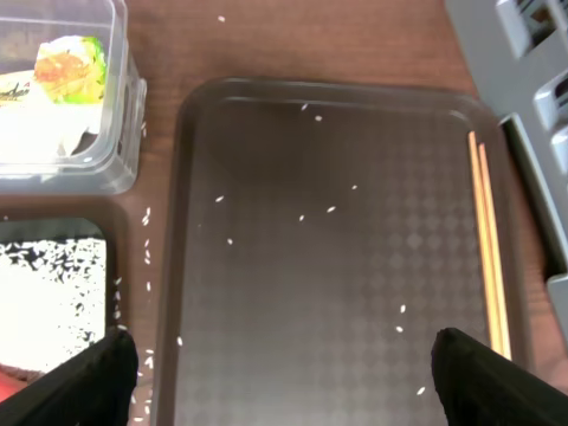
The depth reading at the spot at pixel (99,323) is 29.8cm.
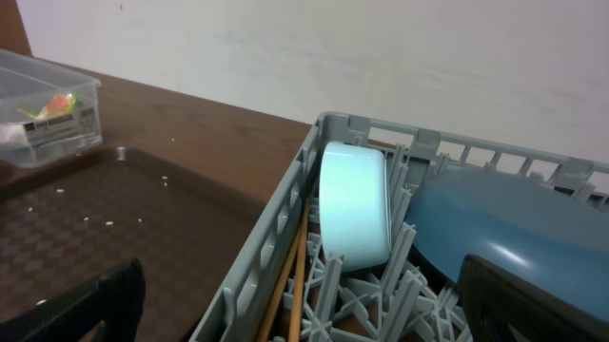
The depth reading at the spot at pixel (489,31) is 47.7cm.
